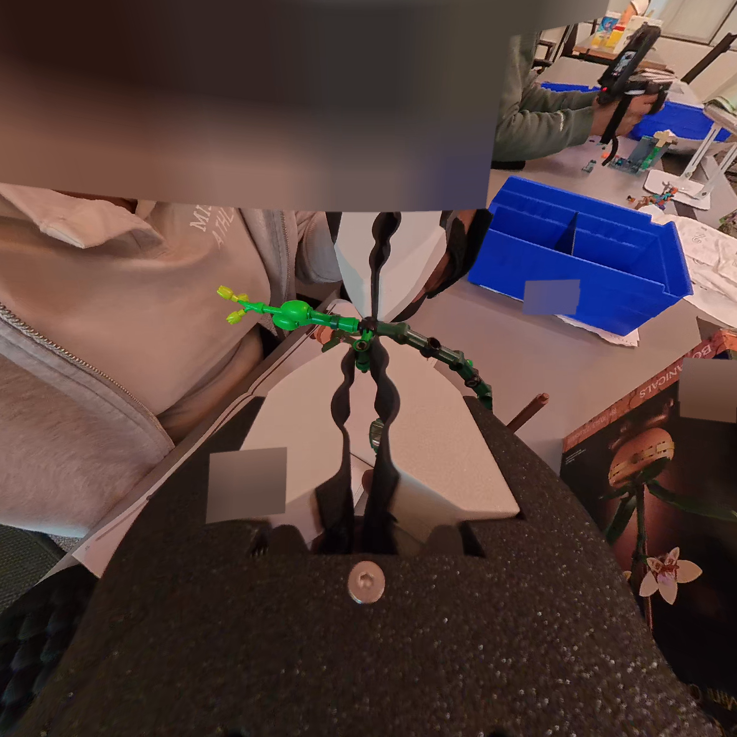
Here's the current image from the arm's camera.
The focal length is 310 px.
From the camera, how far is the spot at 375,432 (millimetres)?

~207 millimetres.

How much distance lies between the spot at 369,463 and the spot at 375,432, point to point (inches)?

~5.4 inches.

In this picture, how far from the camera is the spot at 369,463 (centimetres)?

~33.0 centimetres.

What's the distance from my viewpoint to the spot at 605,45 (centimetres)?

~292.4 centimetres.

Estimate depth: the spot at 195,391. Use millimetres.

~339 millimetres.

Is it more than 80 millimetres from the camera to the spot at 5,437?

Yes.

